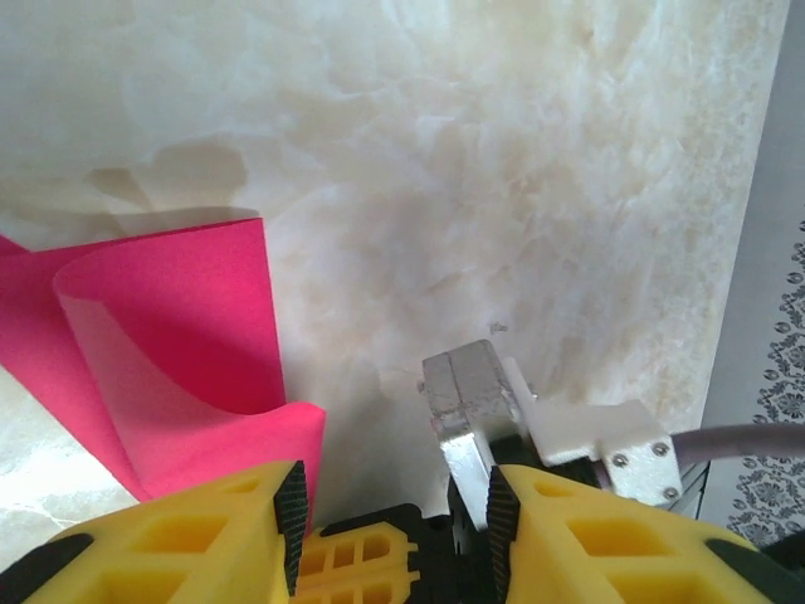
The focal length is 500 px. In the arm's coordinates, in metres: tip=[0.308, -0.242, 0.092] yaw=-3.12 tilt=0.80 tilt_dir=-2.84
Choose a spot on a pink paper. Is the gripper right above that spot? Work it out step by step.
Pink paper: pixel (141, 339)
Going straight down, the gripper lands at: (218, 376)
Offset right in the picture ≈ -0.020 m
Offset up in the picture ≈ 0.015 m
Picture right, in the arm's axes = (cos(yaw), sin(yaw)) = (cos(-3.12), sin(-3.12)) = (-1.000, -0.022)
Picture up, in the arm's axes = (-sin(yaw), cos(yaw)) = (0.022, -1.000)
Move = offset right * picture right + offset up * picture up = -0.020 * (-1.000, -0.022) + 0.015 * (0.022, -1.000) = (0.020, -0.015) m
New position = tip + move = (0.308, -0.242) + (0.020, -0.015) = (0.328, -0.257) m
Distance to move = sqrt(0.020^2 + (-0.015)^2) = 0.025 m
Lined up (within 0.02 m)? 0.025 >= 0.02, so no
